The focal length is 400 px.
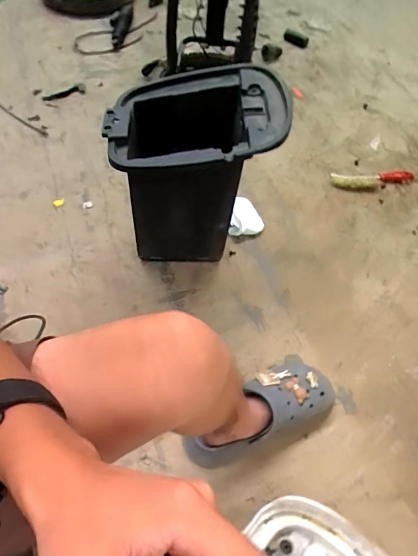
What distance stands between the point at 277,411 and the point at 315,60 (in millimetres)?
1217

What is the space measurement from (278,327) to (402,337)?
255mm

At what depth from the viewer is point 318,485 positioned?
2.156 ft

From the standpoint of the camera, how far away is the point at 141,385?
0.935 ft

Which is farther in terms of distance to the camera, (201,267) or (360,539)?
(201,267)

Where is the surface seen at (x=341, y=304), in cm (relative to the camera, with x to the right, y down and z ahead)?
(28.1, 5.7, 84.1)

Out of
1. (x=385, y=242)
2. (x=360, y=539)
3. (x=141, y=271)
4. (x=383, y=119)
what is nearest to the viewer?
(x=360, y=539)

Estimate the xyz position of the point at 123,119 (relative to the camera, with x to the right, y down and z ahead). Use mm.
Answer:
(-141, -262, 656)

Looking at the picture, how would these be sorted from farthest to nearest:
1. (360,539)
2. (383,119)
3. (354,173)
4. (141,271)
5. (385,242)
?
(383,119)
(354,173)
(385,242)
(141,271)
(360,539)

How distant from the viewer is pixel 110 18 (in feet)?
3.911

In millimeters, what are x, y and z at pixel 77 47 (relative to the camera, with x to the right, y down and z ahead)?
(-366, -639, 1101)

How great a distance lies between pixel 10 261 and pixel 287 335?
617 millimetres

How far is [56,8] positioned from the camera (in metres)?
1.093

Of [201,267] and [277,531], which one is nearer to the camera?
[277,531]

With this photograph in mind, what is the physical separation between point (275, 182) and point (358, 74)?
1.977 ft

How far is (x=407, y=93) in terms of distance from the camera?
129.9cm

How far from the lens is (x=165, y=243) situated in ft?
2.659

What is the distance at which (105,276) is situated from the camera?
0.830m

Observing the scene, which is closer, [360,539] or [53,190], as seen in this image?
[360,539]

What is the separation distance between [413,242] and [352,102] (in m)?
0.542

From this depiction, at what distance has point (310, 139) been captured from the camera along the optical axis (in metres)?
1.125

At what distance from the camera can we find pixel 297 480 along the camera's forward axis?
660 mm

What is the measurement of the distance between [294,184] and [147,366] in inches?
33.11
